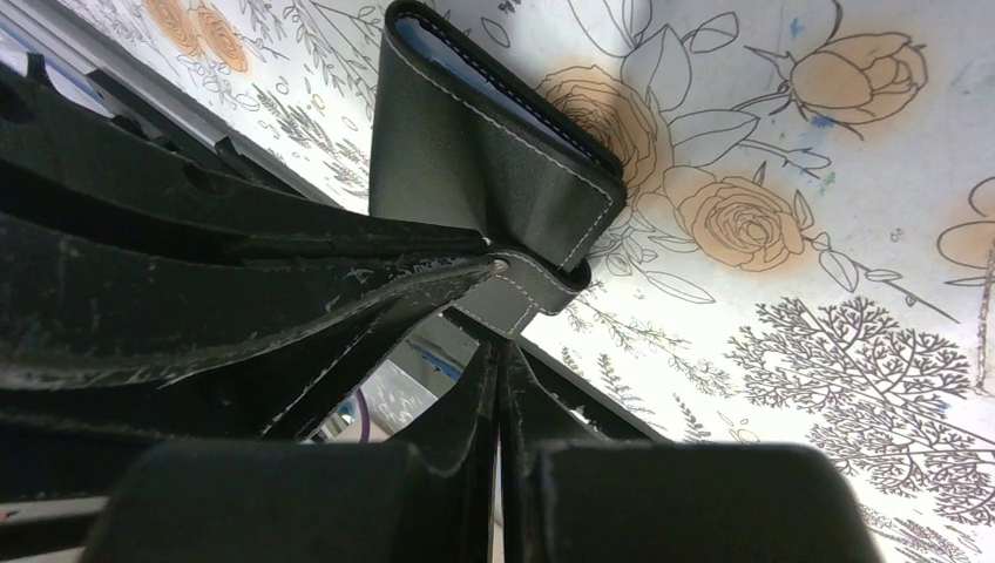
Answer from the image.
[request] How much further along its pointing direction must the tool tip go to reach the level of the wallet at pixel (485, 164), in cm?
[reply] Approx. 3 centimeters
